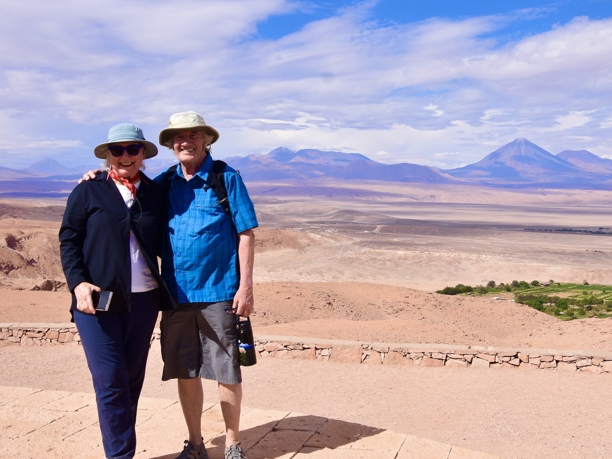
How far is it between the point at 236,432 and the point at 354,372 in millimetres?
4585

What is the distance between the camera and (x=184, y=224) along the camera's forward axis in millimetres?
3103

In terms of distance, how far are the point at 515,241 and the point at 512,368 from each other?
44.5m

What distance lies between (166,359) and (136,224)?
0.79m

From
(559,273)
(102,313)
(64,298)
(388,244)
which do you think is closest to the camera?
(102,313)

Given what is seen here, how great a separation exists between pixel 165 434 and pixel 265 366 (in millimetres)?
4265

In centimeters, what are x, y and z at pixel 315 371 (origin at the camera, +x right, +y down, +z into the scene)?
(14, 194, 769)

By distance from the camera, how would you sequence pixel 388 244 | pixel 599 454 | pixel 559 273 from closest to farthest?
pixel 599 454 < pixel 559 273 < pixel 388 244

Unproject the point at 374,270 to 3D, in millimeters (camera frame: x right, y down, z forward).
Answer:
(4081, 2460, 33287)

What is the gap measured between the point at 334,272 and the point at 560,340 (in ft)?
76.2

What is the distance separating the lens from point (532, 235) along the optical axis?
178 feet

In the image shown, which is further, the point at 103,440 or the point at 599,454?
the point at 599,454

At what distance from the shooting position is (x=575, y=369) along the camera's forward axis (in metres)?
7.49

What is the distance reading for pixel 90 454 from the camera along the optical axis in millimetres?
3482

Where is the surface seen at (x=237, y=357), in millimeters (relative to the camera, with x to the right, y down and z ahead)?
(-377, 708, 3139)

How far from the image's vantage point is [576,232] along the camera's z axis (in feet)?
197

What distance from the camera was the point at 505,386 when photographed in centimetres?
691

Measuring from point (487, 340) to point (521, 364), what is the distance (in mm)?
3261

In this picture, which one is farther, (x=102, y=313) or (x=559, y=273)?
(x=559, y=273)

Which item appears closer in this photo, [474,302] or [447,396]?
[447,396]

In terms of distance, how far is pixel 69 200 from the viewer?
2.91 meters

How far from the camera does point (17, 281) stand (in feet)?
61.7

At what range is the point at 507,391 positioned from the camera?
674 centimetres
